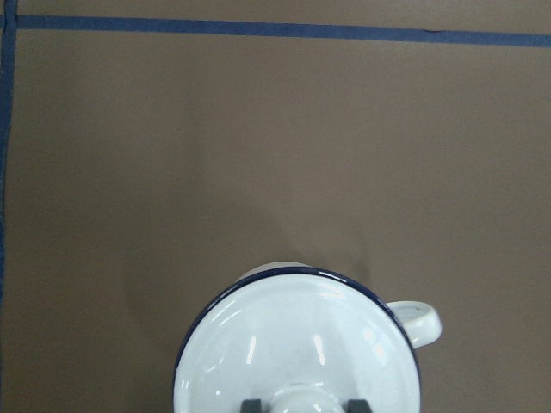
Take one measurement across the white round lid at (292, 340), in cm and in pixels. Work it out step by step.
Physical span ≈ 10.2 cm
Endpoints: (184, 340), (407, 340)
Span in pixels = 407 - 184 = 223 px
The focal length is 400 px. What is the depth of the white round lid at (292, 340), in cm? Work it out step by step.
Depth = focal length × physical span / span in pixels = 400 × 10.2 / 223 = 18.3 cm
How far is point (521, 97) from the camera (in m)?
0.291
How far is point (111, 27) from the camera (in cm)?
27.9
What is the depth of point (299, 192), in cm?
28.3
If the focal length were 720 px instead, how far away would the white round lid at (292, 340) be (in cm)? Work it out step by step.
Depth = focal length × physical span / span in pixels = 720 × 10.2 / 223 = 32.9 cm
